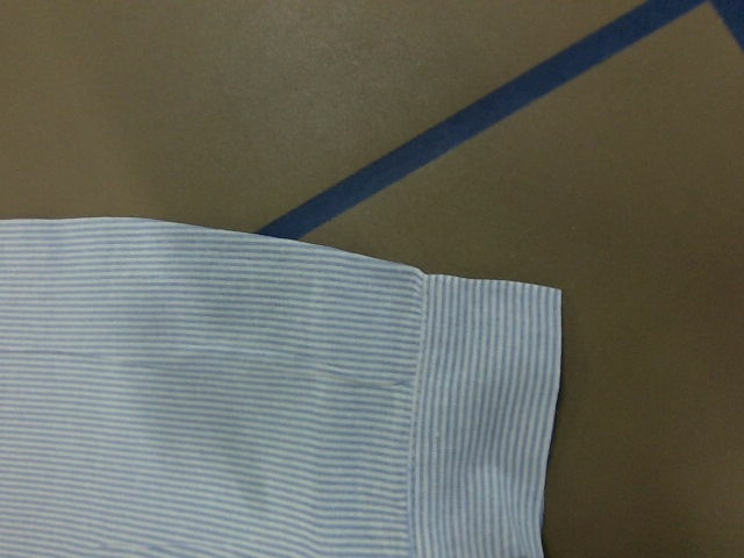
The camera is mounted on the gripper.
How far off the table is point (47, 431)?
0.0 centimeters
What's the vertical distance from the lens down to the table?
18.3 centimeters
